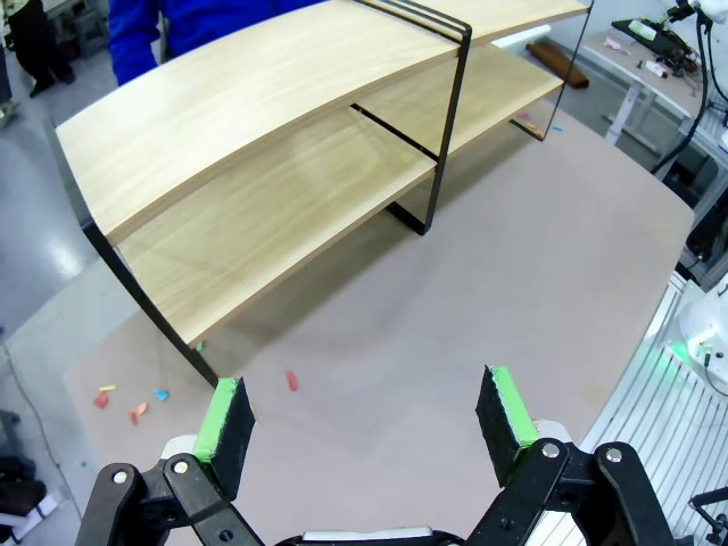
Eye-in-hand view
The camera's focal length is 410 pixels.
| the surface at <138, 240> distance from viewpoint (cm) | 47.1 |
| line length the surface at <138, 240> to the surface at <404, 242> (cm) | 40.5 |
| the surface at <466, 190> depth estimate (cm) | 73.9 |
| farther from lens, the surface at <404, 242> or the surface at <636, 49> | surface at <636, 49> |
| viewer distance to the surface at <302, 432> (cm) | 50.8 |
| the surface at <387, 463> distance from lens (cm) | 49.0 |
| depth to the surface at <113, 363> (cm) | 54.3 |
